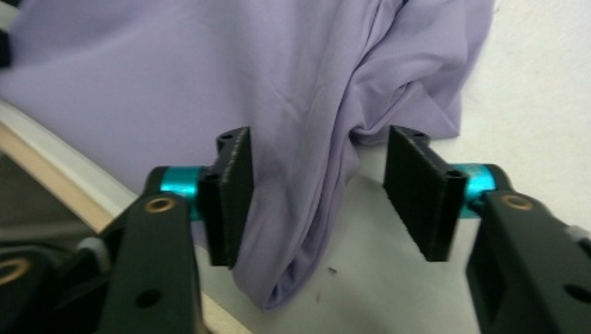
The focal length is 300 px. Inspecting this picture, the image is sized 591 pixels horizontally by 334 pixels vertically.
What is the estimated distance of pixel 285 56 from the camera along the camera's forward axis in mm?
124

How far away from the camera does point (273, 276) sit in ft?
0.35

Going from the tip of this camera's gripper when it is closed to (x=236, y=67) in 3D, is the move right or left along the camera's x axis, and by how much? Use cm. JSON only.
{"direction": "left", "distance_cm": 3.4}

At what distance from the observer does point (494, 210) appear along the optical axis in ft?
0.21

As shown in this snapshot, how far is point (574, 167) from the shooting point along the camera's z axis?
0.330 ft

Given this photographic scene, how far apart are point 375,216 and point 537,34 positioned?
10.9cm

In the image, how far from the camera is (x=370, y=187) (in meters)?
0.10

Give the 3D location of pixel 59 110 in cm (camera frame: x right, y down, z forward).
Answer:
(-10.8, -2.6, 13.8)

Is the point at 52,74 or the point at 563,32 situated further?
the point at 52,74

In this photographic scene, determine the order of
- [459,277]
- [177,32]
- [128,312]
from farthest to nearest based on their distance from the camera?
[177,32]
[459,277]
[128,312]

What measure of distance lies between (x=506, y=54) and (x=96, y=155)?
17.8 centimetres

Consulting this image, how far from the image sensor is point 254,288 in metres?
0.11

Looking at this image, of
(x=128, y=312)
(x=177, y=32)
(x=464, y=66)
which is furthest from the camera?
(x=177, y=32)

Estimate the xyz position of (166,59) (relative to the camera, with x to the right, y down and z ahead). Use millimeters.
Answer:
(-60, -50, 141)

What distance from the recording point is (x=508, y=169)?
10.4cm

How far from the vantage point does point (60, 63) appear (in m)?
0.15

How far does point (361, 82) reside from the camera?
10.6 cm

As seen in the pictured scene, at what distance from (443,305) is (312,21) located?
0.11 meters

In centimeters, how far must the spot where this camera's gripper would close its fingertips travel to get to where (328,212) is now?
1.8

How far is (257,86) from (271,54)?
0.051 ft

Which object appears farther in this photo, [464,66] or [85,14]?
[85,14]

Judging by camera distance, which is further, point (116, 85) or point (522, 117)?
point (116, 85)

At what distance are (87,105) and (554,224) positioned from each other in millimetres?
173

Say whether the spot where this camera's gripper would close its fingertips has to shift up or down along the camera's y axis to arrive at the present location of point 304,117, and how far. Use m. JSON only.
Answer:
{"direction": "up", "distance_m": 0.025}

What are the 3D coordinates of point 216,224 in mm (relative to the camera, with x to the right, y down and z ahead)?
(-19, 14, 73)

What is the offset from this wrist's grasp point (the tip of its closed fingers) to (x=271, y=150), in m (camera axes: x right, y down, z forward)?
(-0.017, -0.012, -0.003)
